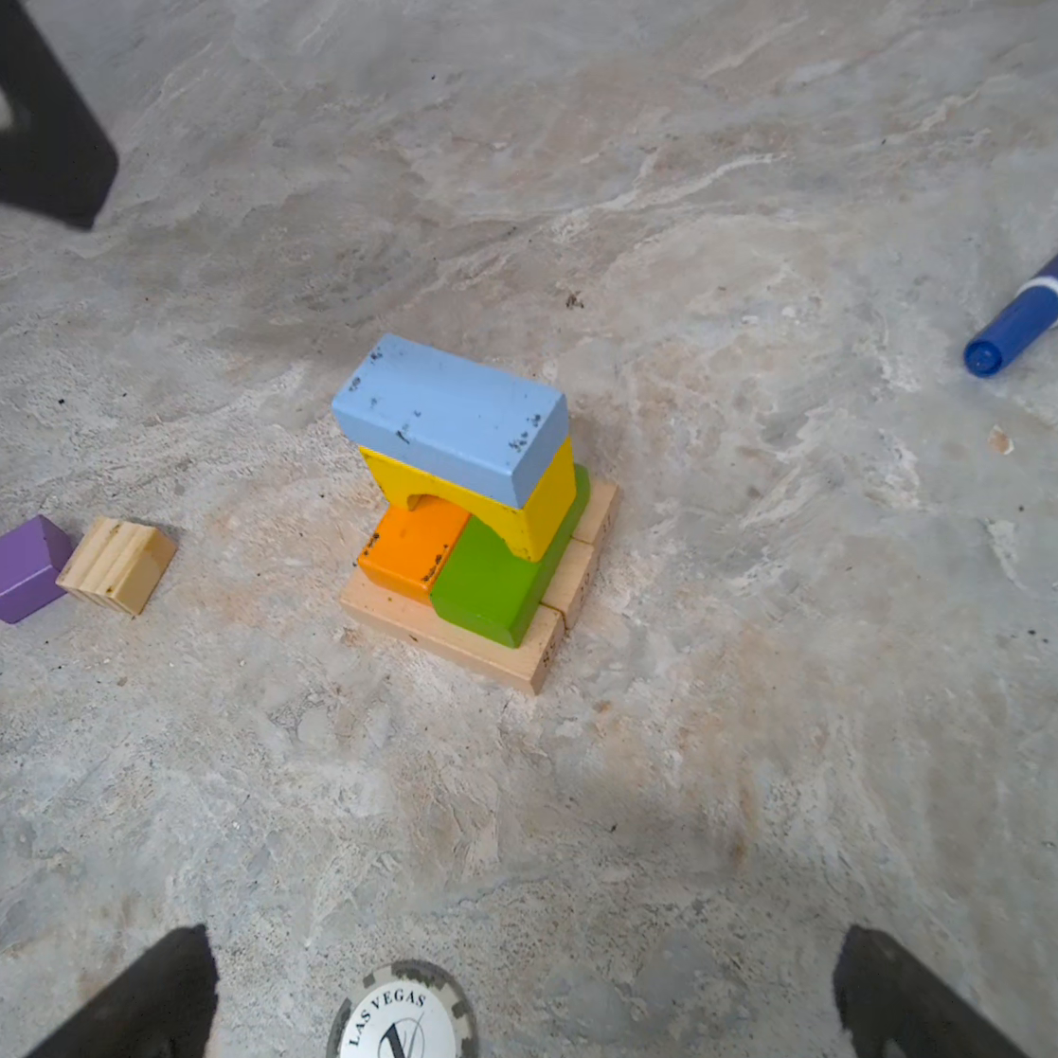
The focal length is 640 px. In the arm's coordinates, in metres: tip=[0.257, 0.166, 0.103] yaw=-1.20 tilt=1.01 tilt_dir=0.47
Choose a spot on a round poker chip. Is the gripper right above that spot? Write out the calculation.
Round poker chip: at (404, 1034)
Going straight down, the gripper lands at: (564, 985)
Error right in the picture ≈ -0.043 m
Error up in the picture ≈ -0.011 m
Picture right, in the arm's axes = (cos(yaw), sin(yaw)) = (cos(-1.20), sin(-1.20)) = (0.362, -0.932)
Picture up, in the arm's axes = (-sin(yaw), cos(yaw)) = (0.932, 0.362)
Move = error right × picture right + error up × picture up = -0.043 × (0.362, -0.932) + (-0.011) × (0.932, 0.362) = (-0.026, 0.036) m
Target = tip + move = (0.257, 0.166) + (-0.026, 0.036) = (0.231, 0.202) m
Distance to move = √((-0.026)² + 0.036²) = 0.044 m
Lined up (within 0.02 m)? 0.044 ≥ 0.02, so no
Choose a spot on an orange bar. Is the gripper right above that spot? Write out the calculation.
Orange bar: at (417, 532)
Going straight down, the gripper lands at: (564, 985)
Error right in the picture ≈ -0.041 m
Error up in the picture ≈ 0.121 m
Picture right, in the arm's axes = (cos(yaw), sin(yaw)) = (cos(-1.20), sin(-1.20)) = (0.362, -0.932)
Picture up, in the arm's axes = (-sin(yaw), cos(yaw)) = (0.932, 0.362)
Move = error right × picture right + error up × picture up = -0.041 × (0.362, -0.932) + 0.121 × (0.932, 0.362) = (0.098, 0.082) m
Target = tip + move = (0.257, 0.166) + (0.098, 0.082) = (0.355, 0.248) m
Distance to move = √(0.098² + 0.082²) = 0.128 m
Lined up (within 0.02 m)? 0.128 ≥ 0.02, so no
